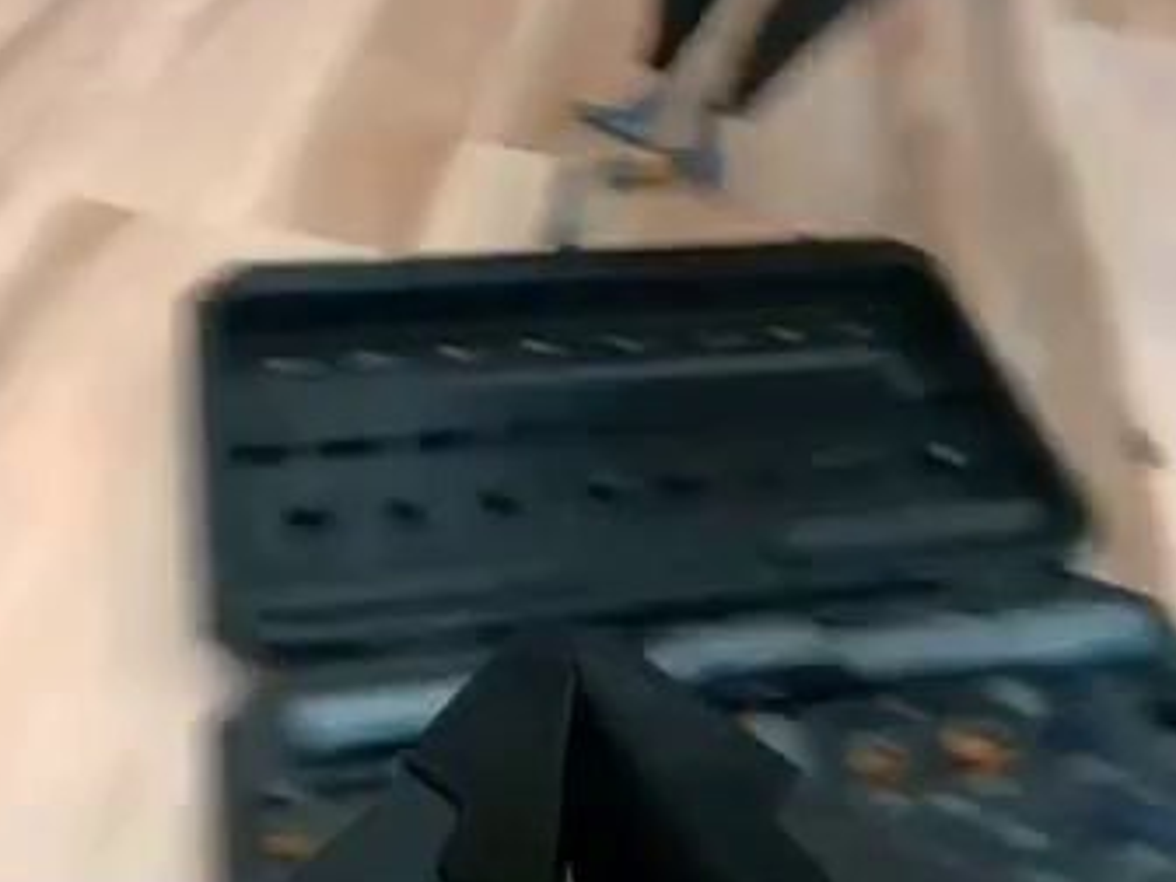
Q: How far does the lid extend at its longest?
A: My estimate is 17.0 cm.
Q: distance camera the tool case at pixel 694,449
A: 22.9 cm, roughly.
